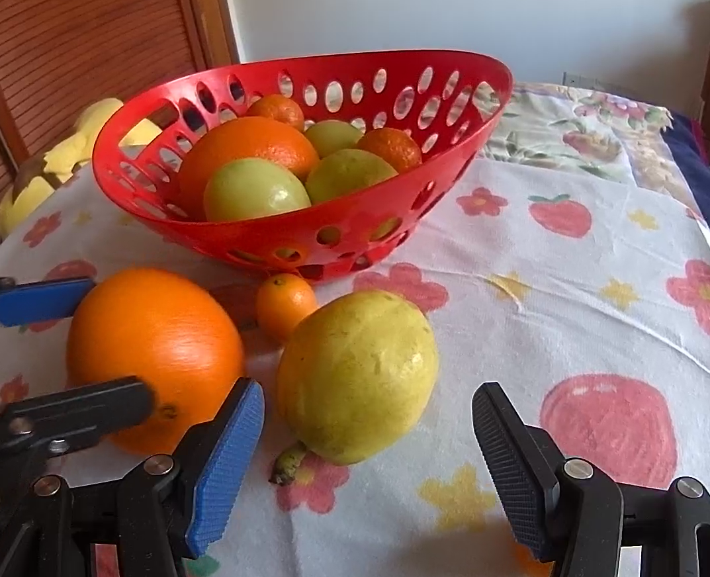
From the camera's viewpoint, the farther of the flowered tablecloth at pixel <611, 331> and the yellow pear at pixel <356, 374> is the flowered tablecloth.
Of the surface at <403, 509> and the surface at <626, 292>, the more remote from the camera is the surface at <626, 292>.
Relative to the camera, the surface at <561, 362> sits at a depth of eighteen centimetres.
